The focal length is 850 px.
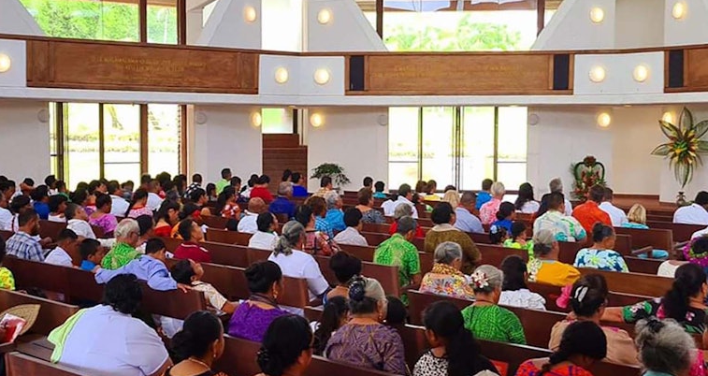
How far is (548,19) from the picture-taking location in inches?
765

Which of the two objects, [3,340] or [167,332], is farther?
[167,332]

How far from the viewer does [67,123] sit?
61.5 feet

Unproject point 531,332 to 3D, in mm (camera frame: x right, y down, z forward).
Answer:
(1095, 890, 5223)

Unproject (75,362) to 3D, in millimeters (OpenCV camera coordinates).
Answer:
(-1357, 850, 4200)

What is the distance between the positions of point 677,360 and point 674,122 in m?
14.5

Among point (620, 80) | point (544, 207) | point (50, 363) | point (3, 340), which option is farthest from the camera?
point (620, 80)

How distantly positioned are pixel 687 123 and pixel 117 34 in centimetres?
1233

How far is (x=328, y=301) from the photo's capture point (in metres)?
4.71

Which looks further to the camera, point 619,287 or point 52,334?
point 619,287

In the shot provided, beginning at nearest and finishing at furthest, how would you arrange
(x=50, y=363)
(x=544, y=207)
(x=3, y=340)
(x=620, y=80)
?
(x=50, y=363) → (x=3, y=340) → (x=544, y=207) → (x=620, y=80)

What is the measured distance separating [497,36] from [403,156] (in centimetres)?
356

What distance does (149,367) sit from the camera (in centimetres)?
430

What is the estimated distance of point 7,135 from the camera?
15.2 m

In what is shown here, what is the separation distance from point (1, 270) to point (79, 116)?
13.4 m

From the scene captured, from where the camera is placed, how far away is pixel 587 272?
6.59m

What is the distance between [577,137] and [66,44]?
985cm

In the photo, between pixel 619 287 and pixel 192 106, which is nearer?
pixel 619 287

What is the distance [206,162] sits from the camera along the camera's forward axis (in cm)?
1706

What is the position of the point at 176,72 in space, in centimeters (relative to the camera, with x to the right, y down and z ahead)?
(-328, -214, 1585)

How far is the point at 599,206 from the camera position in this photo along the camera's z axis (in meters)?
10.1

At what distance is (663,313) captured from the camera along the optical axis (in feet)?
15.1

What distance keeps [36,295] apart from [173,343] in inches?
157
